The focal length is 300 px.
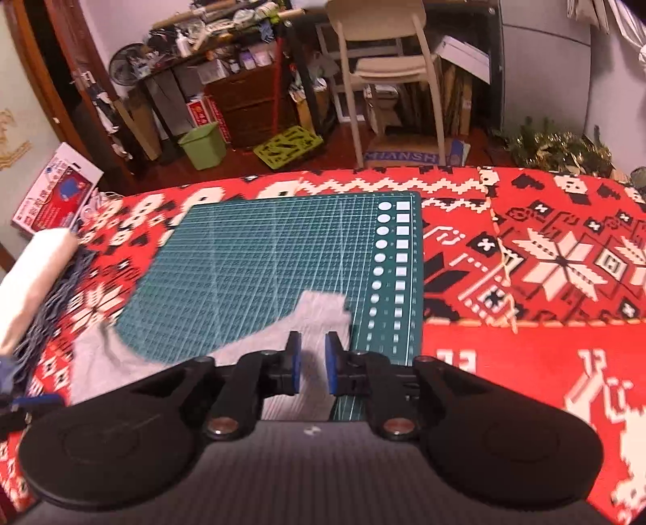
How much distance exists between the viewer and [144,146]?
6.952 feet

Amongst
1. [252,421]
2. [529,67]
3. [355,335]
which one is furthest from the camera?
[529,67]

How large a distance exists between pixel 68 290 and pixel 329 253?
1.243 ft

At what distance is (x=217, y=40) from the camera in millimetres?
1243

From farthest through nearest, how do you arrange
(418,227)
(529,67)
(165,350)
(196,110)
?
(196,110) > (529,67) > (418,227) > (165,350)

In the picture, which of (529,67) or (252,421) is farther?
(529,67)

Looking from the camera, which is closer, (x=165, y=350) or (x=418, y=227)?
(x=165, y=350)

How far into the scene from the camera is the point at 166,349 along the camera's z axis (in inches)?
9.34

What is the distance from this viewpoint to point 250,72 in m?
1.38

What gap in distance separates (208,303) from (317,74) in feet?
5.04

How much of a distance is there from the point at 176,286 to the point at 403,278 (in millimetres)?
221

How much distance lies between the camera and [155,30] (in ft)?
4.28

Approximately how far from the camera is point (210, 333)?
23.9cm

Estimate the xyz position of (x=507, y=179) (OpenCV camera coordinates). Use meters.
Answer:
(0.225, -0.098, 0.280)

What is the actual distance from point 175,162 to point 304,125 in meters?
1.05

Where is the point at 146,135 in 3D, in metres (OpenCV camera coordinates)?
(-1.394, -1.102, 2.098)

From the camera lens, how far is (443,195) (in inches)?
11.36

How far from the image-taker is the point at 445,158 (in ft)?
3.50

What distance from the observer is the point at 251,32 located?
120.8 cm

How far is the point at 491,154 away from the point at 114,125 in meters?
2.18

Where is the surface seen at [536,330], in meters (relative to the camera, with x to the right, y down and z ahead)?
(0.162, 0.047, 0.167)

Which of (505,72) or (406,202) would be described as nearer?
(406,202)

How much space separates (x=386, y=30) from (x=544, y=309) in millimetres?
1013
